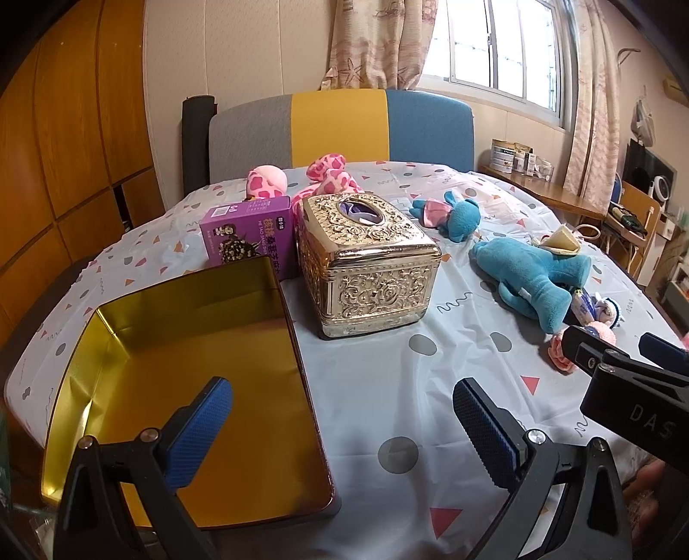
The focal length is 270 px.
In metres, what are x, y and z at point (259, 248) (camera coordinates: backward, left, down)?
(-0.323, 0.105, -0.067)

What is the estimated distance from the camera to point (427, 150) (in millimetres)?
884

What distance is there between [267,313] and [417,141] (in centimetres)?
93.7

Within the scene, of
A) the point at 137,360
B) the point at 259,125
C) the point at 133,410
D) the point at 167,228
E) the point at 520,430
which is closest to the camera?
the point at 520,430

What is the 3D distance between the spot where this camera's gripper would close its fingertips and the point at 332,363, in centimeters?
12.0

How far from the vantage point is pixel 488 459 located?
69 mm

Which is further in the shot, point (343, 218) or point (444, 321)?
point (444, 321)

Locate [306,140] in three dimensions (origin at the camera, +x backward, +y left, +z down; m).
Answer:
(-0.881, 0.138, -0.618)

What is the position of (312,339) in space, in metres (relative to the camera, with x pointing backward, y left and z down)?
(-0.272, 0.031, 0.040)

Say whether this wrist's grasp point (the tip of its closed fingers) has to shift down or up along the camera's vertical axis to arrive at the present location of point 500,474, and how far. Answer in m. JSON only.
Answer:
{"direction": "down", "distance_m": 0.021}

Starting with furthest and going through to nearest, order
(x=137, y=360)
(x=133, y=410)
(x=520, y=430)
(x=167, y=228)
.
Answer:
(x=167, y=228) → (x=137, y=360) → (x=133, y=410) → (x=520, y=430)

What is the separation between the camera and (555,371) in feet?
0.720

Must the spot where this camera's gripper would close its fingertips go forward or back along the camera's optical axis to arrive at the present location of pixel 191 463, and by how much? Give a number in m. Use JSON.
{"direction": "back", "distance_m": 0.064}

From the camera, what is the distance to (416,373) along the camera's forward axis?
235mm

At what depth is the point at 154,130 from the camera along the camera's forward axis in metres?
0.968

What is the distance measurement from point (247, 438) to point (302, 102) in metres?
1.107

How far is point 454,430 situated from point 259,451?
0.527 ft

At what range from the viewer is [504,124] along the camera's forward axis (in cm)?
100.1

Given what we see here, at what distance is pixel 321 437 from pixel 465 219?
422 millimetres

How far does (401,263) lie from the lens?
0.230m

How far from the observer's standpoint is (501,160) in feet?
3.312

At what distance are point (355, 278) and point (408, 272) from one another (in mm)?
52

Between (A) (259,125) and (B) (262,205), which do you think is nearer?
(B) (262,205)

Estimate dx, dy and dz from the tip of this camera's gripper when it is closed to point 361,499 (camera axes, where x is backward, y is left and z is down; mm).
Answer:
(-18, -14, 105)

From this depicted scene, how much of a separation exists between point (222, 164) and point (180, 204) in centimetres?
28.7

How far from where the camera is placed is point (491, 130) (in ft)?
3.391

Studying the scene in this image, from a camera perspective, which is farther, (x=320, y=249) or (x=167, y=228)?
(x=167, y=228)
